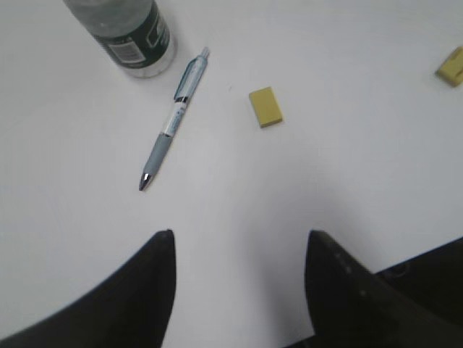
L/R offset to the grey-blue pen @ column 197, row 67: 1.4 in to the left
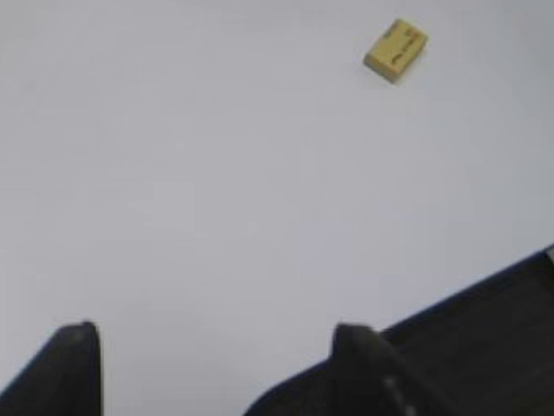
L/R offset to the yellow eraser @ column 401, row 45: 4.3 in to the right
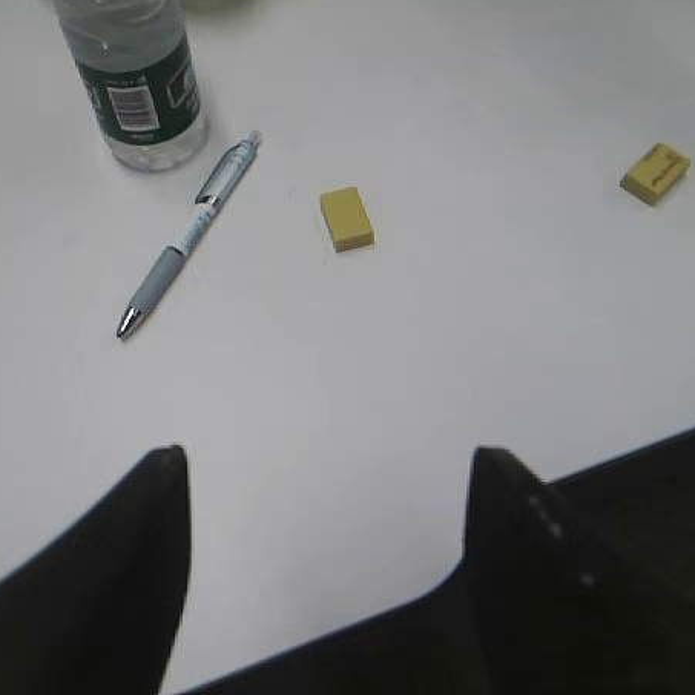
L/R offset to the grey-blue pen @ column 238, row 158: 1.7 in to the left
